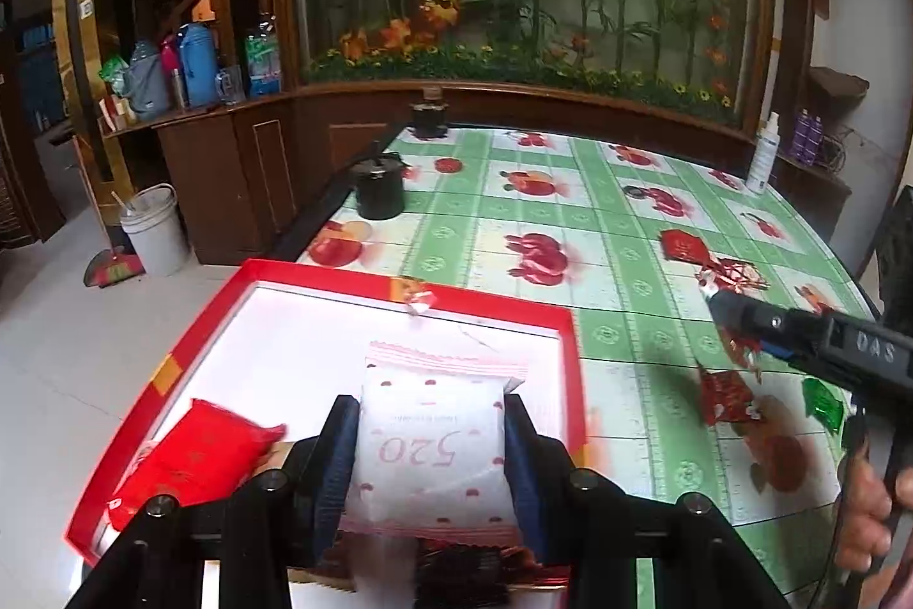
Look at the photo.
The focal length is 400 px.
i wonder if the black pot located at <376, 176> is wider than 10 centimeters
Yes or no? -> no
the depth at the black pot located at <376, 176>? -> about 40.6 centimeters
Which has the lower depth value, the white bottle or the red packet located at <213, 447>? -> the red packet
